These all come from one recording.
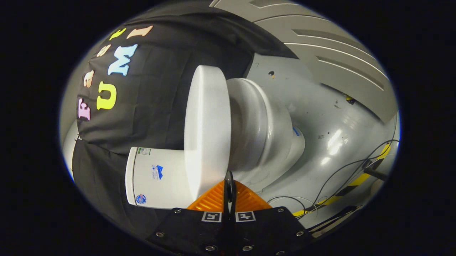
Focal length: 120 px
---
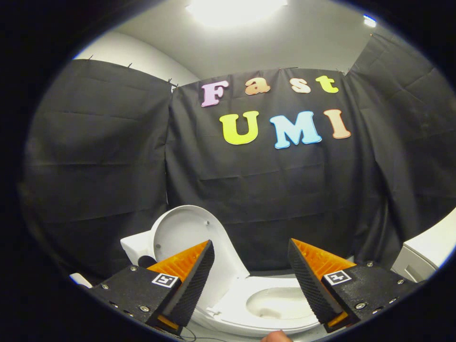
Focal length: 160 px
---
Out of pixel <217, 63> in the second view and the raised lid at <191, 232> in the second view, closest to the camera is the raised lid at <191, 232> in the second view.
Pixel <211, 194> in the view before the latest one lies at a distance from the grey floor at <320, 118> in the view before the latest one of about 52.5 cm.
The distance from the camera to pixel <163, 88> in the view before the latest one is 80.7 cm.
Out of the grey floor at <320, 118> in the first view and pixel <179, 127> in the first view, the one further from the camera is pixel <179, 127> in the first view.
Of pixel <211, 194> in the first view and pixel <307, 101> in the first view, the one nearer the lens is pixel <211, 194> in the first view.
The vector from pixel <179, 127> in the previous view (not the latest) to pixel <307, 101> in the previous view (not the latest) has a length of 104.7 cm.
